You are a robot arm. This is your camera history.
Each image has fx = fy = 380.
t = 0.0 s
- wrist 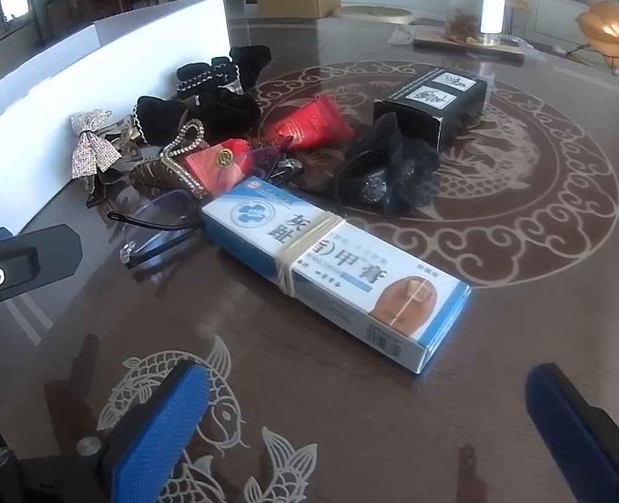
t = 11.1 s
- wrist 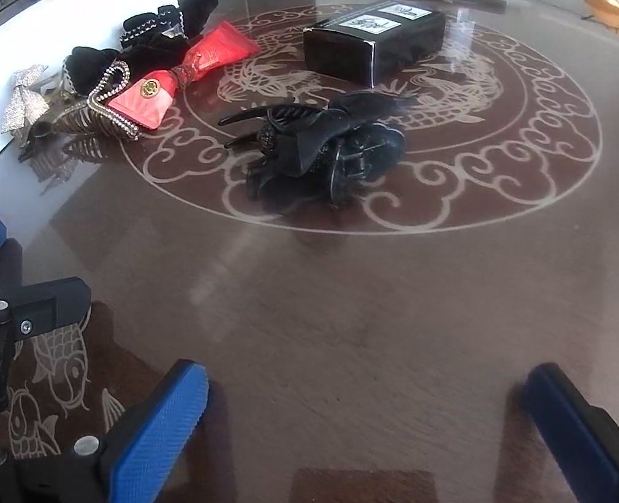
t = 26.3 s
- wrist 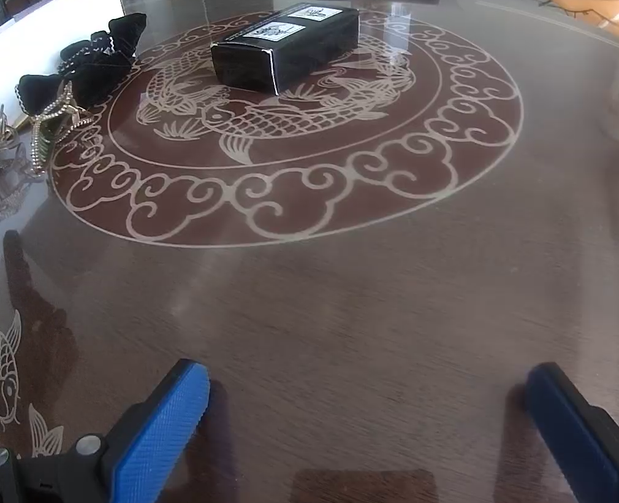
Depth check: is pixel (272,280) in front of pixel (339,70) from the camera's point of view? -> Yes
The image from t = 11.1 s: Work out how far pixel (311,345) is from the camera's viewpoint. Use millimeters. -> The depth is 124 millimeters.
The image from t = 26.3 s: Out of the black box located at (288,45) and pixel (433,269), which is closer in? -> That would be pixel (433,269).
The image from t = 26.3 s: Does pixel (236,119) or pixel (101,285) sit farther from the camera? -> It's pixel (236,119).
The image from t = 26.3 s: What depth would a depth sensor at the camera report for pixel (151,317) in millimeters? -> Pixel (151,317) sits about 138 millimeters away.
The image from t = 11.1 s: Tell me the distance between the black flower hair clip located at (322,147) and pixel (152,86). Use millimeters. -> Just about 153 millimeters.
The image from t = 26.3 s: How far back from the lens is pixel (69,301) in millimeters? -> Around 148 millimeters.
